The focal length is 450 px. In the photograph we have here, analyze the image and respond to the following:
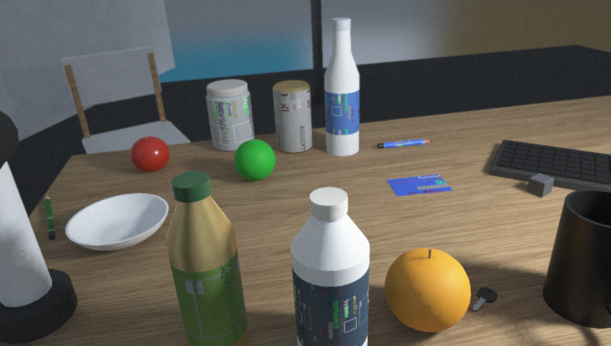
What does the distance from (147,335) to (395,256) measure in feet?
0.94

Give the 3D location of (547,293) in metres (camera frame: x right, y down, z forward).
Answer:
(0.244, 0.121, 0.449)

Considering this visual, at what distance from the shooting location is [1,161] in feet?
1.24

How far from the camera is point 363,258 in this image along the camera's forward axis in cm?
35.5

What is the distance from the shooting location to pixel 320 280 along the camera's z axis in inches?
13.76

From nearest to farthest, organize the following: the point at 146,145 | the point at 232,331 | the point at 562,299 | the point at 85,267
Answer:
the point at 232,331, the point at 562,299, the point at 85,267, the point at 146,145

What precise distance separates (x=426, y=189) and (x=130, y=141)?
1.80 meters

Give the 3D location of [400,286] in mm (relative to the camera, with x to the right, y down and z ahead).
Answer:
(86, 102, 403)

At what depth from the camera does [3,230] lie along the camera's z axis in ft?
1.31

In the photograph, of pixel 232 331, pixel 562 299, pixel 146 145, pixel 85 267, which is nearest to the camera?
pixel 232 331

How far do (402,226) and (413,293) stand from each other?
201 mm

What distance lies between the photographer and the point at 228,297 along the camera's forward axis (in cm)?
38.2

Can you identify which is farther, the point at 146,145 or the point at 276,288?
the point at 146,145

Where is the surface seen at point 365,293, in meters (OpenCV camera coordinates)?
(0.051, 0.101, 0.375)

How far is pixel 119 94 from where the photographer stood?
2.23 m

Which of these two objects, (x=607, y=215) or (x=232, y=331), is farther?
(x=607, y=215)

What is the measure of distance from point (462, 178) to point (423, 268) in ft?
1.13

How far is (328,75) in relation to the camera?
75.2 centimetres

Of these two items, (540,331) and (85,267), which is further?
(85,267)

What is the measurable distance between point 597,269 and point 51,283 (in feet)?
1.72

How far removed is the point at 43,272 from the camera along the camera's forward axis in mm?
445

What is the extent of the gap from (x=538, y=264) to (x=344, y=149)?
0.38 meters

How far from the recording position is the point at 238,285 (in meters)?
0.39
